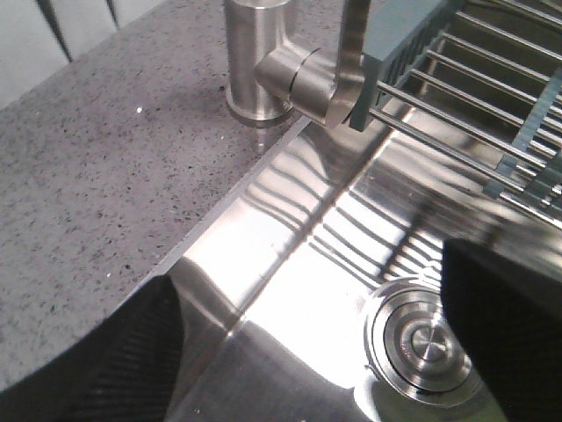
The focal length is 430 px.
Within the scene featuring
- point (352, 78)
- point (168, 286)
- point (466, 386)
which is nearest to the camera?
point (168, 286)

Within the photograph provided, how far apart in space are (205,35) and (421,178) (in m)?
0.297

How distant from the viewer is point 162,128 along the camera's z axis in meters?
0.304

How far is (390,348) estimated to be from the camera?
44.9 centimetres

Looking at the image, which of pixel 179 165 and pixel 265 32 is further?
pixel 179 165

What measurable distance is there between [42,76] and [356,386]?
38.5 cm

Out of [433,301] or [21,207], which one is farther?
[433,301]

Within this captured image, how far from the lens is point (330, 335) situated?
0.446 m

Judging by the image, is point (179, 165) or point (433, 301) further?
point (433, 301)

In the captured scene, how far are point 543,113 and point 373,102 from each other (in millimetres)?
183

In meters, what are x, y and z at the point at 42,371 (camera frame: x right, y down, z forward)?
(-0.038, 0.030, 0.073)

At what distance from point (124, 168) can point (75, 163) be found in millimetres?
30

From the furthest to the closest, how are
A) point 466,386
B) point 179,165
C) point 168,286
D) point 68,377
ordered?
point 466,386, point 179,165, point 168,286, point 68,377

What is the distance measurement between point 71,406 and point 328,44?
0.357m

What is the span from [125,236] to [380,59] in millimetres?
199

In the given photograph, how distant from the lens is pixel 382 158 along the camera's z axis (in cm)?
51.9

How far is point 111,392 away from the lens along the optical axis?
7.4cm

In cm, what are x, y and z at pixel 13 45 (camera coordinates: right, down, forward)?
(-16.8, -9.6, 28.4)

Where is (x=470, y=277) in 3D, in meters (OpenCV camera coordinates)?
(0.044, 0.019, 0.096)

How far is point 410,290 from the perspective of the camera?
0.478m

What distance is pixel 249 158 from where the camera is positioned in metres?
0.297

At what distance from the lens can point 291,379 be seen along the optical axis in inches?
16.42

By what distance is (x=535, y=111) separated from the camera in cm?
39.3
